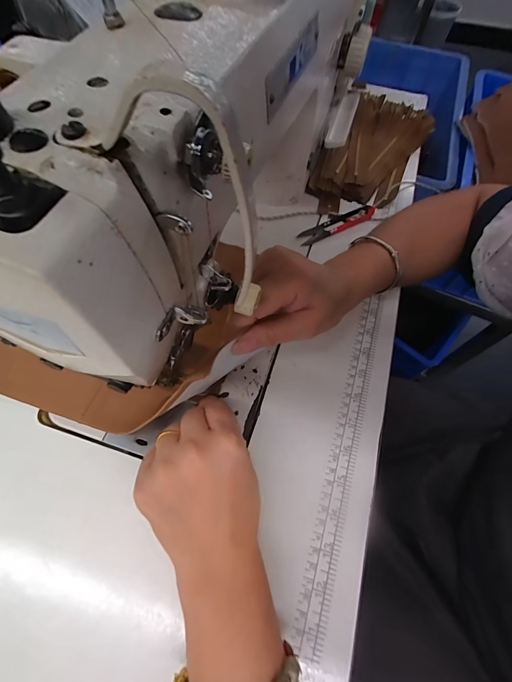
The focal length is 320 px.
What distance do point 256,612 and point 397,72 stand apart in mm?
1002

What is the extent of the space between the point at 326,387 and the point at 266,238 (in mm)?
208

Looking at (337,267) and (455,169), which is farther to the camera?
(455,169)

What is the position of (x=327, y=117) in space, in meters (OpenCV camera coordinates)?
(0.097, -0.302, 0.429)

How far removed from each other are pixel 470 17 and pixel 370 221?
2581 mm

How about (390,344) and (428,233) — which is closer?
(428,233)

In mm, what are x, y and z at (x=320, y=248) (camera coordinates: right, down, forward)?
(78, -113, 389)

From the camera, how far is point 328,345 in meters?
0.328

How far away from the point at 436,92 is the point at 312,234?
73.1 centimetres

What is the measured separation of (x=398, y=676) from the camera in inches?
11.74

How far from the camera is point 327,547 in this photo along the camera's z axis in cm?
24.5

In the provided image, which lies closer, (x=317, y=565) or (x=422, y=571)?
(x=317, y=565)

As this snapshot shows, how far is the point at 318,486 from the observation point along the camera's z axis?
0.266 meters

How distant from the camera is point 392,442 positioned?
0.454m

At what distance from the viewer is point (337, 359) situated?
32.0cm

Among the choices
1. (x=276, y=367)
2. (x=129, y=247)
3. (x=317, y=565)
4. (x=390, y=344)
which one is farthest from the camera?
(x=390, y=344)

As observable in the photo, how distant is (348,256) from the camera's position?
0.302m

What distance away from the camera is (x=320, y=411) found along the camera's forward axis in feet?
0.968

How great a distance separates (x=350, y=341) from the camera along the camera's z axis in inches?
12.95

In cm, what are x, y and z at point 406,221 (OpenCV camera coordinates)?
(15.8, -12.5, 33.3)

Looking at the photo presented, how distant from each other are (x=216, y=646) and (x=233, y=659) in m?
0.011

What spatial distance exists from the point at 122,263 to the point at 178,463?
0.132m

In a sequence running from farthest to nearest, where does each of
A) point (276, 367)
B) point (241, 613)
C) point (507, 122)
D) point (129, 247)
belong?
1. point (507, 122)
2. point (276, 367)
3. point (241, 613)
4. point (129, 247)
